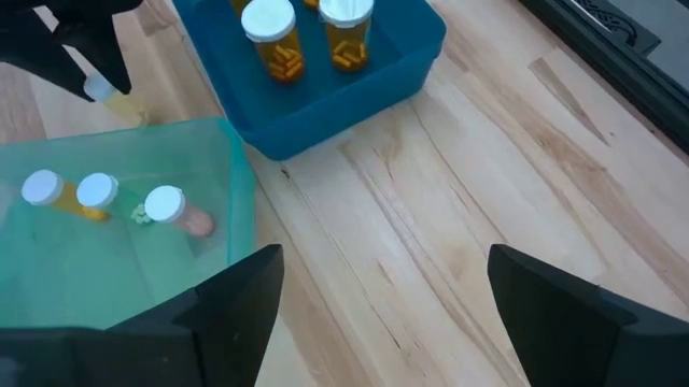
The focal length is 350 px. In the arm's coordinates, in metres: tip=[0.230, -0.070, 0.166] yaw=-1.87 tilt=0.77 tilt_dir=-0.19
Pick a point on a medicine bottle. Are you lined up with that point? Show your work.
Medicine bottle: at (269, 19)
Going straight down, the gripper lands at: (385, 311)
Gap right in the picture ~ -0.088 m
Gap up in the picture ~ 0.224 m
Picture right, in the arm's axes = (cos(yaw), sin(yaw)) = (cos(-1.87), sin(-1.87)) = (-0.295, -0.956)
Picture up, in the arm's axes = (-sin(yaw), cos(yaw)) = (0.956, -0.295)
Move = gap right * picture right + gap up * picture up = -0.088 * (-0.295, -0.956) + 0.224 * (0.956, -0.295) = (0.240, 0.018) m
Goal = tip + move = (0.230, -0.070) + (0.240, 0.018) = (0.470, -0.052) m
Length of the move = sqrt(0.240**2 + 0.018**2) = 0.241 m
Lined up (within 0.02 m)? 0.241 >= 0.02, so no
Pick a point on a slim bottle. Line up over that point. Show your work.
Slim bottle: at (168, 208)
Going straight down, the gripper lands at: (385, 311)
Gap right in the picture ~ -0.146 m
Gap up in the picture ~ 0.062 m
Picture right, in the arm's axes = (cos(yaw), sin(yaw)) = (cos(-1.87), sin(-1.87)) = (-0.295, -0.956)
Picture up, in the arm's axes = (-sin(yaw), cos(yaw)) = (0.956, -0.295)
Move = gap right * picture right + gap up * picture up = -0.146 * (-0.295, -0.956) + 0.062 * (0.956, -0.295) = (0.102, 0.121) m
Goal = tip + move = (0.230, -0.070) + (0.102, 0.121) = (0.332, 0.051) m
Length of the move = sqrt(0.102**2 + 0.121**2) = 0.158 m
Lined up before the move (within 0.02 m)? 0.158 >= 0.02, so no
